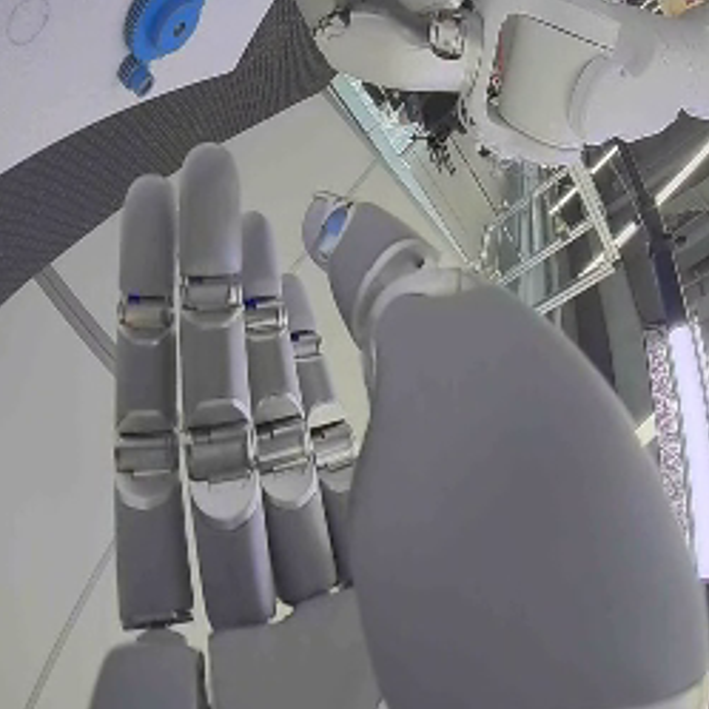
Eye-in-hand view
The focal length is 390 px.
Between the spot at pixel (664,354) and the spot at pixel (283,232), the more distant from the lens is the spot at pixel (283,232).
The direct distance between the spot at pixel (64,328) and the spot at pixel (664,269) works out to 151.8 cm.
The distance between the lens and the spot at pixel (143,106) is 28.8 cm.
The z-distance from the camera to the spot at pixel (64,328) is 99.1 cm.
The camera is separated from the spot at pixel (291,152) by 132.3 cm.
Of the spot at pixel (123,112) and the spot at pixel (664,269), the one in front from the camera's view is the spot at pixel (123,112).
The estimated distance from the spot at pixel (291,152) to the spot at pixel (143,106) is 111.5 cm.
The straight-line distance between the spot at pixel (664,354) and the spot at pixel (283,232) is 112.8 cm.
